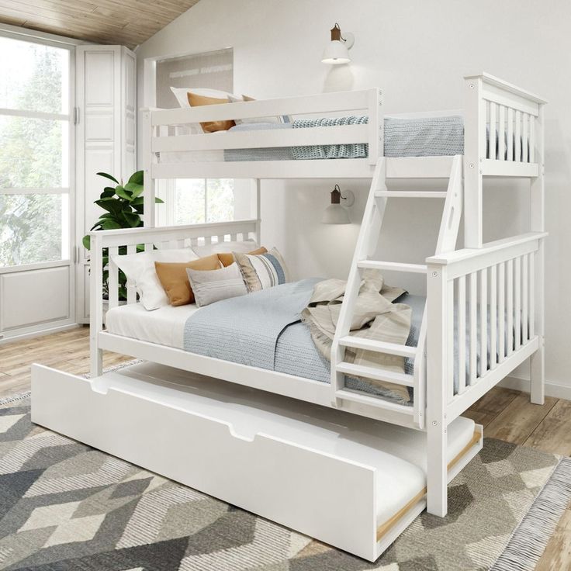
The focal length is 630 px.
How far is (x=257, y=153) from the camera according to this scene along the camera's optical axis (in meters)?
3.00

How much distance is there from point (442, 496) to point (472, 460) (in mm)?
491

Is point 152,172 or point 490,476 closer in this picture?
point 490,476

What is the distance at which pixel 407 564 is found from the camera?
1.83 m

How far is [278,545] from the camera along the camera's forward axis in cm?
191

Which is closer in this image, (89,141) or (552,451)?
(552,451)

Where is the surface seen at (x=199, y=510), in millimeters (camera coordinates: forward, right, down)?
(2109, -289, 759)

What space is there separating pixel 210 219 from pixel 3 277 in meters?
1.50

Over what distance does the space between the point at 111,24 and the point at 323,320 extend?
314 centimetres

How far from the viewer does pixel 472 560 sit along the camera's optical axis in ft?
6.05

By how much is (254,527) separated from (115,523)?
450mm

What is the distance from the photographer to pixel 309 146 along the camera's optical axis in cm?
276

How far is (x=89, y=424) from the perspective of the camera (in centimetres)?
259

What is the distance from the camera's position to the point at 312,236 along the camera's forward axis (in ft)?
13.5

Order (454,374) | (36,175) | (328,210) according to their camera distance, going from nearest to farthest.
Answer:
1. (454,374)
2. (328,210)
3. (36,175)

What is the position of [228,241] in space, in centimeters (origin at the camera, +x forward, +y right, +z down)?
(379, -35, -27)

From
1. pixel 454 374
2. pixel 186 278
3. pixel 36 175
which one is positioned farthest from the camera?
pixel 36 175

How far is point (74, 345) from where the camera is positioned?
14.1ft

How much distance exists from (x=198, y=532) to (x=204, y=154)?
193 cm

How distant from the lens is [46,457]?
2.52m

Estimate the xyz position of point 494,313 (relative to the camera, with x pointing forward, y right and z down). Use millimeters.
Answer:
(2529, 845, 114)

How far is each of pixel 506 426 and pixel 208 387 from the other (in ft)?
4.59
